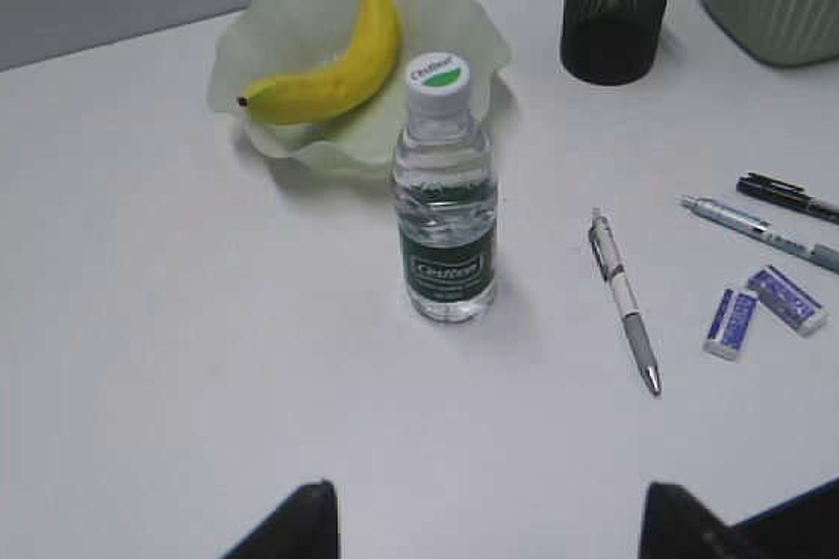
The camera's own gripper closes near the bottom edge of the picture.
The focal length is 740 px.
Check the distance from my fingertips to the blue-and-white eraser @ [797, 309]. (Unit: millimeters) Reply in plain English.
Roughly 402 millimetres.

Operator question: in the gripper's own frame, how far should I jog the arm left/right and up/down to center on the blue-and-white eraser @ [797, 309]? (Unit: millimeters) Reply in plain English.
Move the gripper 198 millimetres to the right and 77 millimetres down.

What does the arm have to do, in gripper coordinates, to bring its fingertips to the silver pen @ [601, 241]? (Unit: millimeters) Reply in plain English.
In the end effector's own frame, reaching the silver pen @ [601, 241] takes a move of 84 millimetres to the right, 47 millimetres down and 395 millimetres forward.

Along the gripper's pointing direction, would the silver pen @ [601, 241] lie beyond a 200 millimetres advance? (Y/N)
Y

